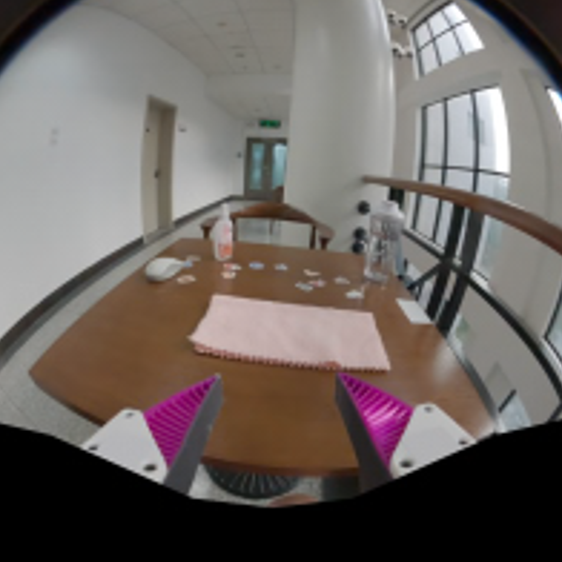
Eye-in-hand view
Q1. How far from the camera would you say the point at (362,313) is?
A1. 0.456 metres

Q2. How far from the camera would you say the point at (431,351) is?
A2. 0.368 metres

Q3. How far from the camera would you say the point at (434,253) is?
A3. 0.705 metres

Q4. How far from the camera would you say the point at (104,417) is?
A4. 0.196 metres

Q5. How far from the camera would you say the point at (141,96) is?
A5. 2.051 metres

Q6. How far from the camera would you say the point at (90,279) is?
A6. 2.004 metres

